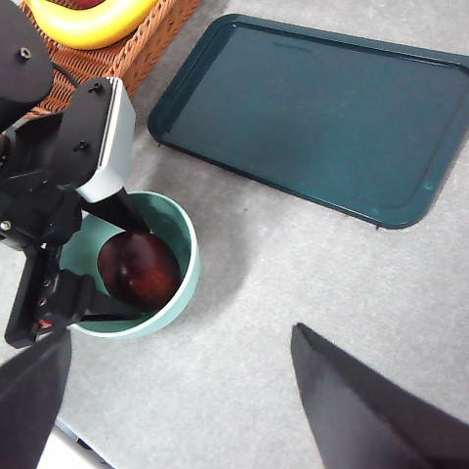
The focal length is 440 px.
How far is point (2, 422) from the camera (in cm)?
8.4
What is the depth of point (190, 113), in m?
0.436
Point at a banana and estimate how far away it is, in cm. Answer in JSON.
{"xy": [89, 20], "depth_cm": 47.0}
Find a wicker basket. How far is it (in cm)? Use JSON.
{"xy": [153, 40], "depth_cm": 45.0}
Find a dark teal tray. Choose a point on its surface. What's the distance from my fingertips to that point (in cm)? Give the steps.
Where the fingertips would meet: pixel (184, 339), depth ~ 12.3 cm
Dark teal tray: pixel (328, 117), depth ~ 38.2 cm
Forward = object depth - fingertip depth = 38.2 - 12.3 = 25.9 cm
Right of the fingertips ~ 12.7 cm
Down from the fingertips ~ -13.0 cm
Distance = sqrt(forward**2 + right**2 + down**2) = sqrt(25.9**2 + 12.7**2 + (-13.0)**2) = 31.6 cm
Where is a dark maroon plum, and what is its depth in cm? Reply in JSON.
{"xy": [139, 269], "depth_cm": 31.2}
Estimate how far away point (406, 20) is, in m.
0.398
